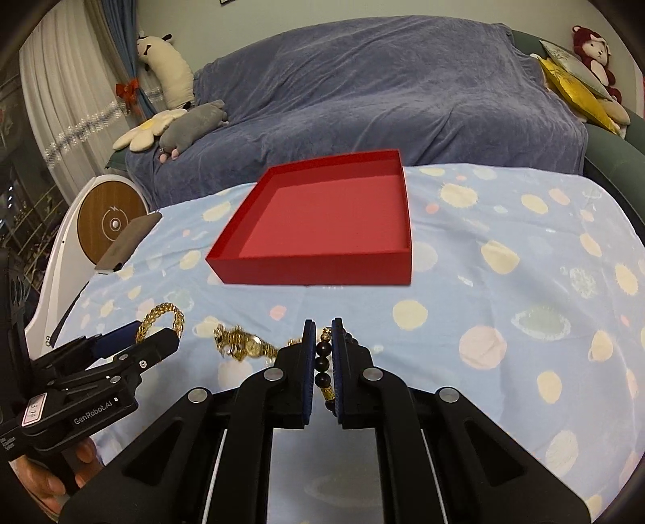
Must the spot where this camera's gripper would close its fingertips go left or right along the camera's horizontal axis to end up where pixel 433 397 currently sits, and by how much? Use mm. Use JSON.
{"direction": "right", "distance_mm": 33}

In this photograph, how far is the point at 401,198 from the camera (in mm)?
349

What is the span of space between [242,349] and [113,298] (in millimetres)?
354

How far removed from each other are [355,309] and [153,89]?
2232 mm

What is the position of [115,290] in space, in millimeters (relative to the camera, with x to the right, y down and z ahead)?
(-426, 58, 378)

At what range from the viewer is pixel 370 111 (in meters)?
0.753

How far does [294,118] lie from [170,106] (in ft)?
4.207

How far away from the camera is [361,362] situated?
0.082 metres

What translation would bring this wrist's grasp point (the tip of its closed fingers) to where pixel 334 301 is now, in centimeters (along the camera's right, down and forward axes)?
(1.2, 0.5, 12.8)

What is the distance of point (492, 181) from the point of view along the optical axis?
338 mm

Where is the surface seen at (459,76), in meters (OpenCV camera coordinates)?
(0.640, -0.864, 0.782)

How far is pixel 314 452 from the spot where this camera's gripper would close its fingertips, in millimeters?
118

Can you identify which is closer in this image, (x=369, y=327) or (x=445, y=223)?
(x=369, y=327)

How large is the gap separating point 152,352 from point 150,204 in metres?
1.326

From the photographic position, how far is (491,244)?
24.0cm

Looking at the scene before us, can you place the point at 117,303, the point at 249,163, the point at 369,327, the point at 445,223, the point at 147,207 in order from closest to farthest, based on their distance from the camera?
the point at 369,327
the point at 445,223
the point at 117,303
the point at 249,163
the point at 147,207

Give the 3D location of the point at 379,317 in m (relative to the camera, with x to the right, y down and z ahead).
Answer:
(0.055, 0.053, 0.232)

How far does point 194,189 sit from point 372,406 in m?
1.197

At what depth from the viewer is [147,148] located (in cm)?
99.5

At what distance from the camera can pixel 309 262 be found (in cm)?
24.7

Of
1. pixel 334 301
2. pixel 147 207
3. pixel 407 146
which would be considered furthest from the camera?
pixel 147 207

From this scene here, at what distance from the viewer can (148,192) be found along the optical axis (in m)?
1.064

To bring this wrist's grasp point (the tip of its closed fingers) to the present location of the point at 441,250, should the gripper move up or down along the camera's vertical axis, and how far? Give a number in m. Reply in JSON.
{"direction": "up", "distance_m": 0.050}

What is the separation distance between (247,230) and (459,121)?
0.779 meters

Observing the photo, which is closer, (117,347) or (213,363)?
(117,347)

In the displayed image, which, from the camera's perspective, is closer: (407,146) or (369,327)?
(369,327)

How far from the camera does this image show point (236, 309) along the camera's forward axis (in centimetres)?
27.9
